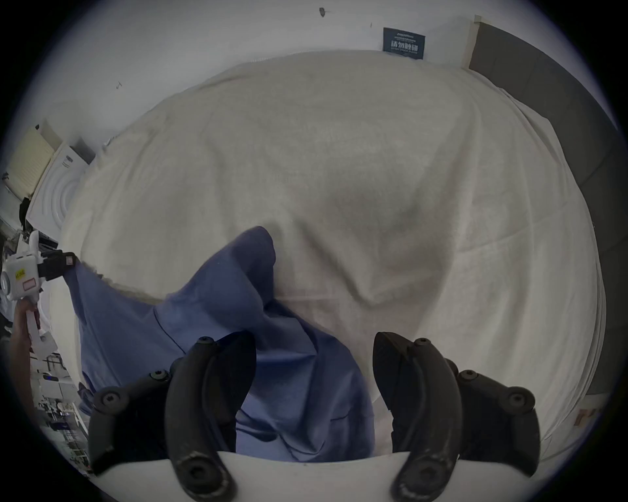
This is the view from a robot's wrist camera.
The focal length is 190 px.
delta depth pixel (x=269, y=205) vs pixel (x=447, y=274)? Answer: Approx. 1.5 inches.
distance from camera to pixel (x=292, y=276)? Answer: Approx. 5.4 inches.
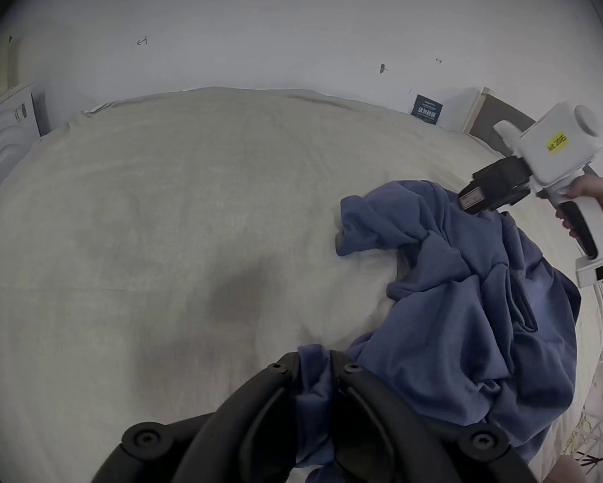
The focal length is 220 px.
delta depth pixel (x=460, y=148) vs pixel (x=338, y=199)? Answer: Approx. 13.7 inches.
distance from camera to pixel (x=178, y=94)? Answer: Approx. 20.6 inches.
